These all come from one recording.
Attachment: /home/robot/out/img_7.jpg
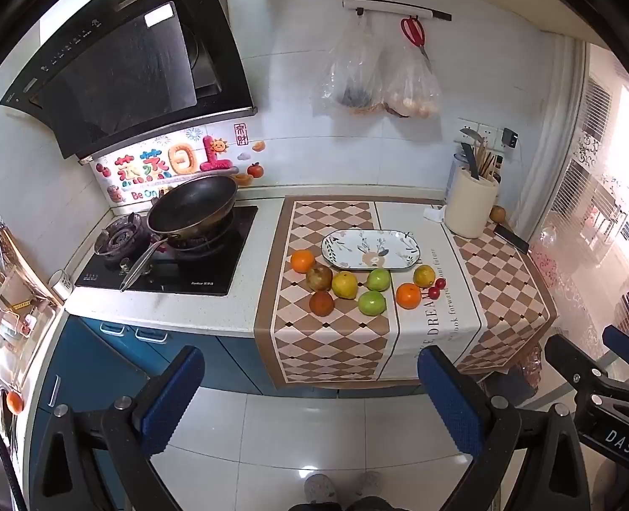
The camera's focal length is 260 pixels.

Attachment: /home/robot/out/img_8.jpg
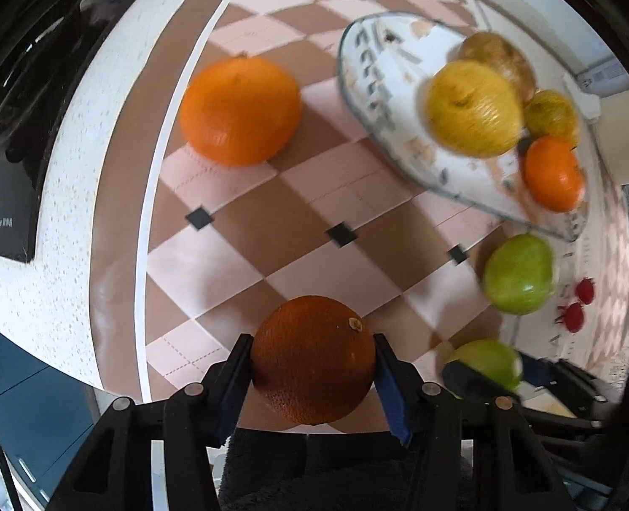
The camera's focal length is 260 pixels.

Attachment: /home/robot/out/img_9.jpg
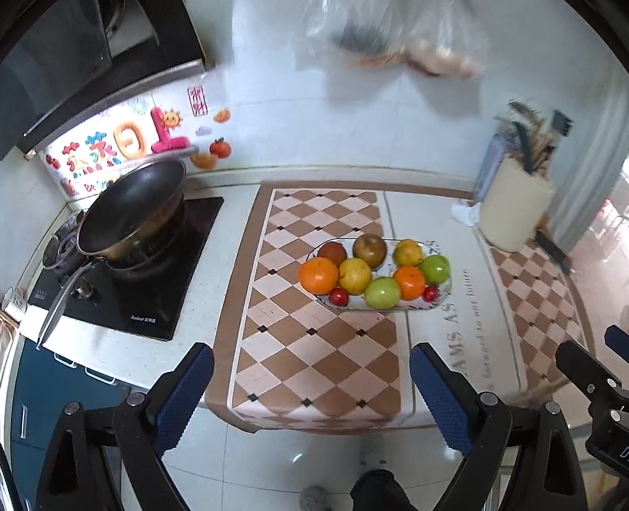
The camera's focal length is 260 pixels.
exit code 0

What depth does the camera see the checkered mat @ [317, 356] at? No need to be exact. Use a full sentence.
In this image, the depth of the checkered mat @ [317, 356] is roughly 15 inches.

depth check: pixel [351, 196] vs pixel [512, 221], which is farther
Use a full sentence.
Of pixel [351, 196] and pixel [512, 221], the one with the larger depth is pixel [351, 196].

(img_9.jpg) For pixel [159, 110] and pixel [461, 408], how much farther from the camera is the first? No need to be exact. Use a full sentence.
Pixel [159, 110] is more remote from the camera than pixel [461, 408] by 17 inches.

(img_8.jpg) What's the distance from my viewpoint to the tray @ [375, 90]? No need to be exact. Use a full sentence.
The tray @ [375, 90] has a depth from the camera of 6 inches.

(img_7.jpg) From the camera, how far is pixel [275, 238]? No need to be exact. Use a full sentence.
The depth of pixel [275, 238] is 31 inches.

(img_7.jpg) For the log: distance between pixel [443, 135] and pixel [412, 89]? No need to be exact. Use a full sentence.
The estimated distance from pixel [412, 89] to pixel [443, 135] is 10 inches.

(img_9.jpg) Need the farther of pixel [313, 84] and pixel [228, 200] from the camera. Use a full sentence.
Of the pair pixel [313, 84] and pixel [228, 200], the one farther out is pixel [228, 200].

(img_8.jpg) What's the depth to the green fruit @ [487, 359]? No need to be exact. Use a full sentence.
As far as I can tell, the green fruit @ [487, 359] is 5 inches from the camera.

